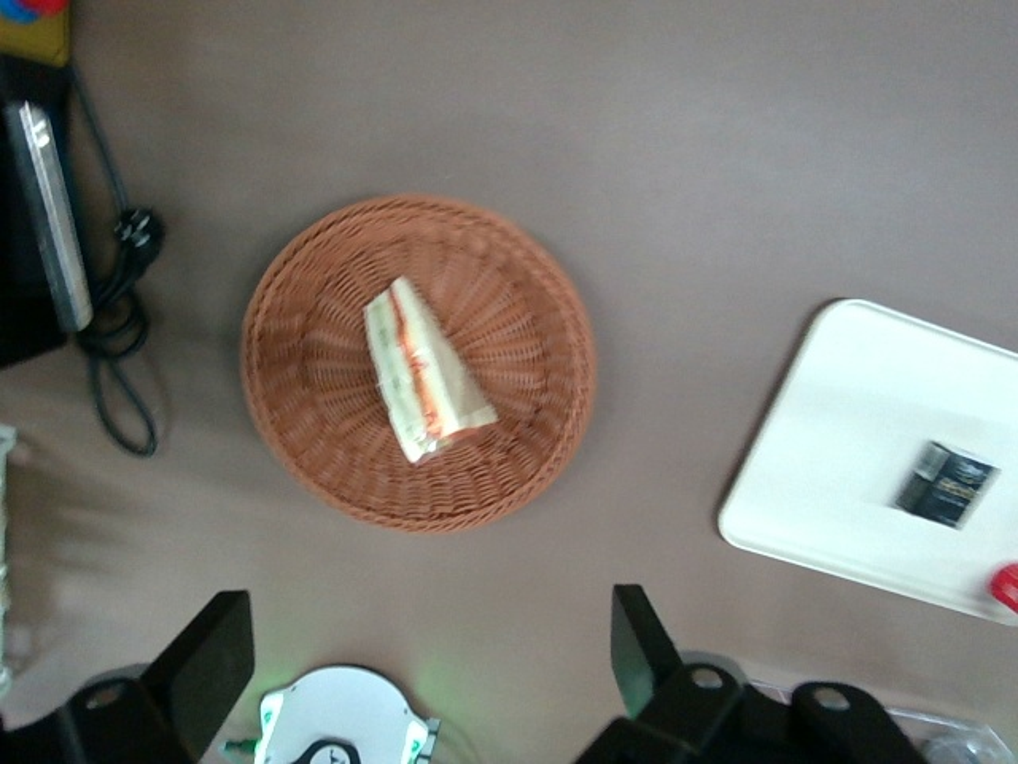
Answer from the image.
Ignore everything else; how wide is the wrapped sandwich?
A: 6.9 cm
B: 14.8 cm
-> A
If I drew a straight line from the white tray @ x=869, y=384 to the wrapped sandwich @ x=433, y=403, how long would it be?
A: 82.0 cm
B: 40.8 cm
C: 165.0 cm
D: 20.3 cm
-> B
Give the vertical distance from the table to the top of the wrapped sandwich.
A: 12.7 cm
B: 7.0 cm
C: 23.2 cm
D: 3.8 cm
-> A
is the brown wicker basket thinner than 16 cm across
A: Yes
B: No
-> B
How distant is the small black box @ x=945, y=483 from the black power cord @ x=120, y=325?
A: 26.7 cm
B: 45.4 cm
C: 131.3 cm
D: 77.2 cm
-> D
